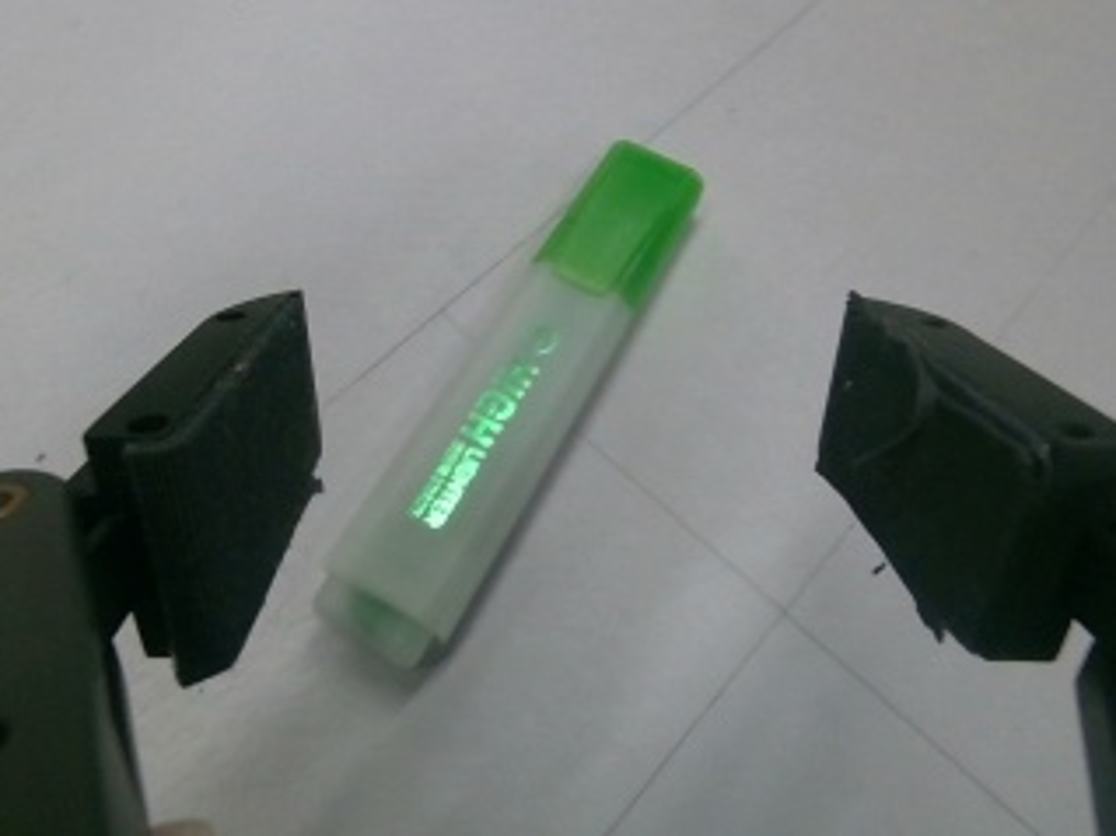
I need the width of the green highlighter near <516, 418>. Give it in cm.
2.3
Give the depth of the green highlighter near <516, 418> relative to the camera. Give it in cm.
14.0
